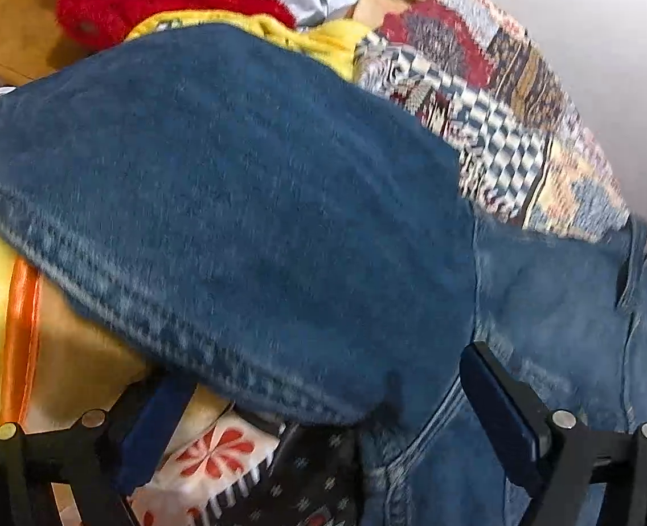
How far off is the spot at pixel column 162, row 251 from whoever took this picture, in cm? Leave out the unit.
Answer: 9.1
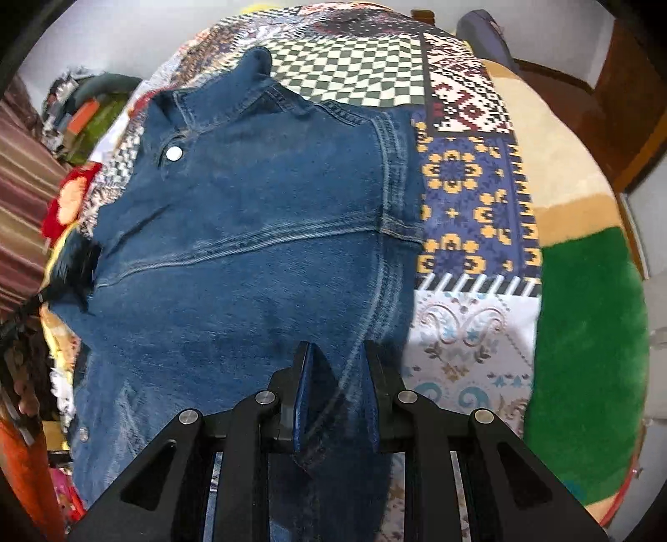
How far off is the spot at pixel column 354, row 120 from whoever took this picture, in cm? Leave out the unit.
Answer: 17.8
